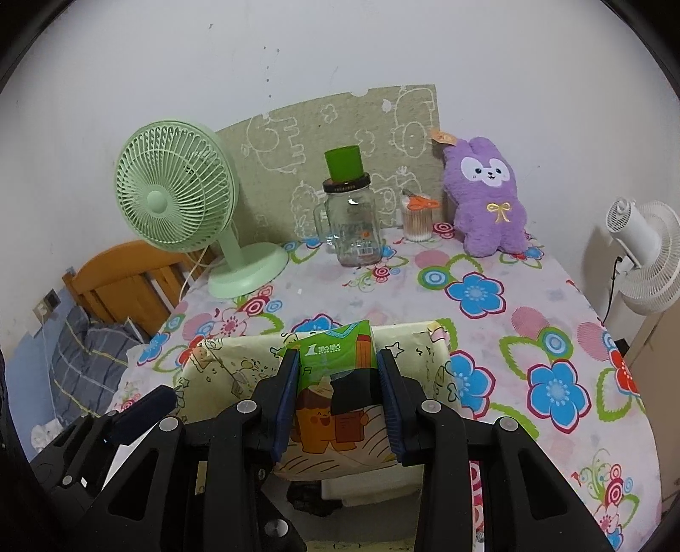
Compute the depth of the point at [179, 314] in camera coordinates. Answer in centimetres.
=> That's 42.8 cm.
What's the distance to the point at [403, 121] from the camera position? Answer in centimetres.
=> Looks like 39.0 cm.
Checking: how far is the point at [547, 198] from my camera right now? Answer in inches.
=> Around 16.5 in.
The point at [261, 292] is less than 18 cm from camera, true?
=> No.
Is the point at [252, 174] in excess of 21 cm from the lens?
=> Yes.
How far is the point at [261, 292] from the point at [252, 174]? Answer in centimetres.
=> Close to 25.2 cm.
